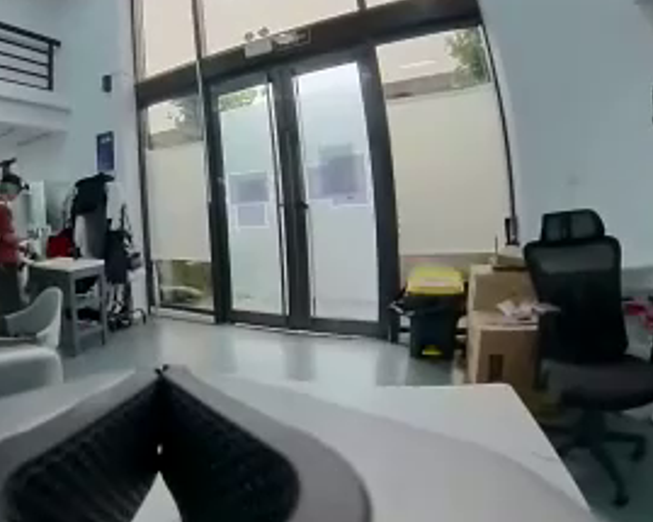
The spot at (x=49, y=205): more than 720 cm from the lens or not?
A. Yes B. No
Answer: B. No
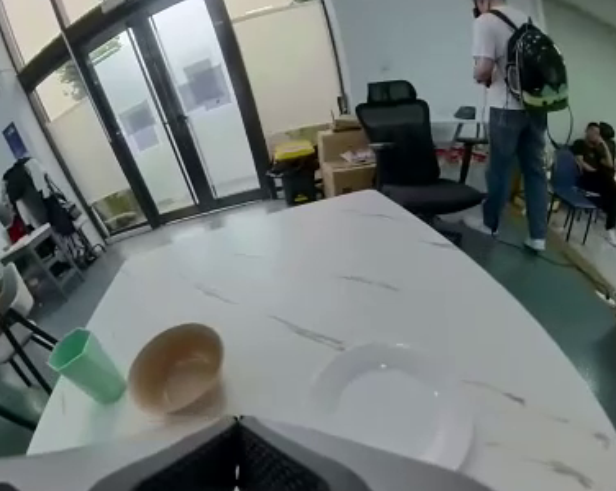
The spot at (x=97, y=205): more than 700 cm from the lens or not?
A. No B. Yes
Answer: A. No
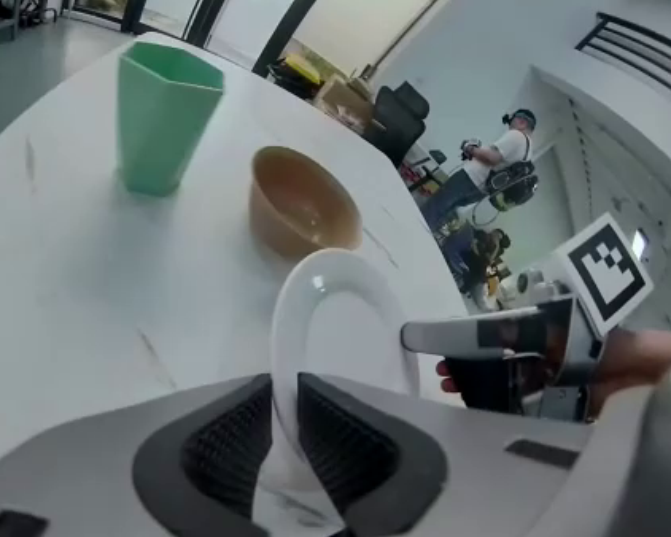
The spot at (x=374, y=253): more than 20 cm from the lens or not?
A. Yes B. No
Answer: A. Yes
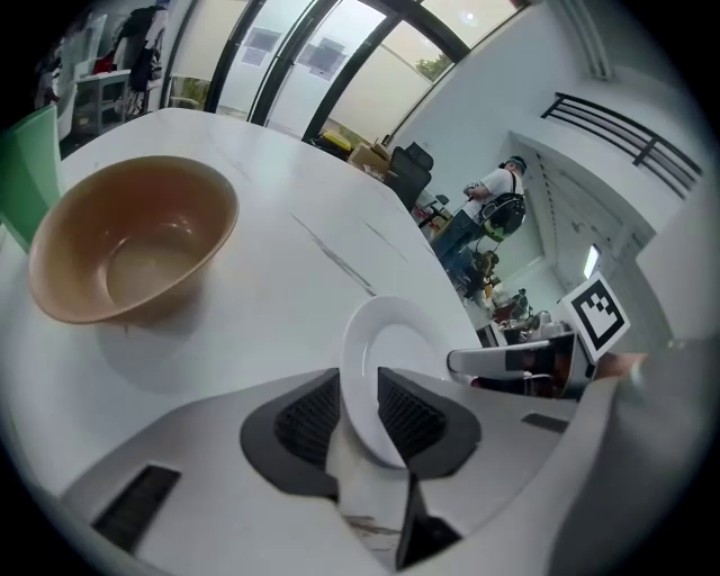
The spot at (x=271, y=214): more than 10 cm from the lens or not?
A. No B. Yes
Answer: B. Yes
